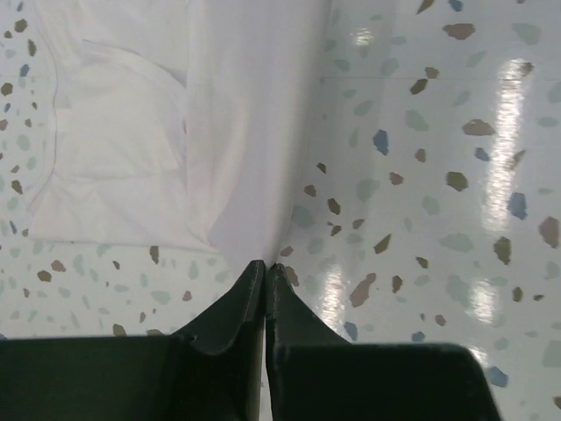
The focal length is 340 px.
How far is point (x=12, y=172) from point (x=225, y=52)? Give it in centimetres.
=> 28.4 centimetres
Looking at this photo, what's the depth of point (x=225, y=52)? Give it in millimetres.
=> 289 millimetres
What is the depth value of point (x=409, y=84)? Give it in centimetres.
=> 25.3 centimetres
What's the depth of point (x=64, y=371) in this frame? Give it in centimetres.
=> 3.2 centimetres
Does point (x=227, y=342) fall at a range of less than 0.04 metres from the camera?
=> no
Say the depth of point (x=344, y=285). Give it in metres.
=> 0.269 metres
